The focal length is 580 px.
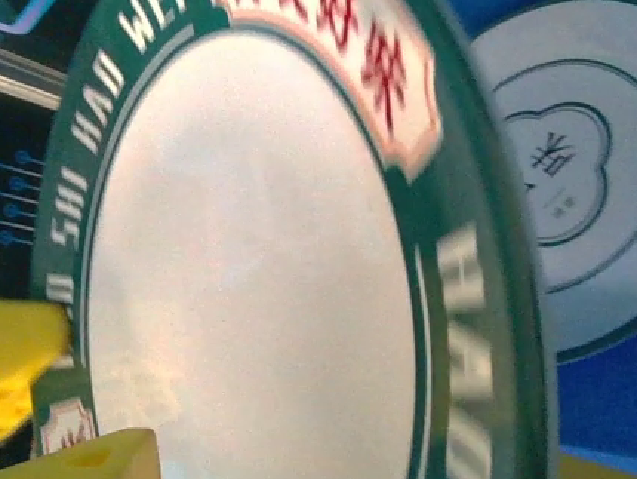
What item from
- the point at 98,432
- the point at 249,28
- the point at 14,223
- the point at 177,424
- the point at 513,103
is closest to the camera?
the point at 249,28

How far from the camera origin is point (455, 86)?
0.064 meters

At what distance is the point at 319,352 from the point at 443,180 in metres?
0.052

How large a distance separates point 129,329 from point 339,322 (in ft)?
0.293

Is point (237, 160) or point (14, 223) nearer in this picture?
point (237, 160)

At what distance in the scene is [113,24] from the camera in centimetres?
15.1

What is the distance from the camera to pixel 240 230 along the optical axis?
0.133 m

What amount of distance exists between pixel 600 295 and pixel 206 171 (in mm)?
180

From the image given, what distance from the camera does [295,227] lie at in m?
0.116

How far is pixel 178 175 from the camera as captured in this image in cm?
15.0

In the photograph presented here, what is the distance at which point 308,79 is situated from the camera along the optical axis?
101 millimetres

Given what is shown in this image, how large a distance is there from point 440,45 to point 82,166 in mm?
139

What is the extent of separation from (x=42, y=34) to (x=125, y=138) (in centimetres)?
61.1

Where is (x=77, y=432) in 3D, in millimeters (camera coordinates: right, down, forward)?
(-75, 60, 175)

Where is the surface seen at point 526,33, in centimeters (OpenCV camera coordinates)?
(10.4, -10.3, 29.4)

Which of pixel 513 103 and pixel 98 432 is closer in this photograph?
pixel 98 432

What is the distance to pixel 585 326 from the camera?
0.242m

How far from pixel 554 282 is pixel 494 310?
8.65 inches

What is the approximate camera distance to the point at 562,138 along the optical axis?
0.903 ft

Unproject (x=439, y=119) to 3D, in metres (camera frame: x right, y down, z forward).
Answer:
(0.014, -0.014, 0.067)

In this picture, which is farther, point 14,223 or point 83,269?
point 14,223

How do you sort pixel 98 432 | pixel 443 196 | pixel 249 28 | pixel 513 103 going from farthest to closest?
pixel 513 103
pixel 98 432
pixel 249 28
pixel 443 196

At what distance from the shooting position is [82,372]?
17.9cm
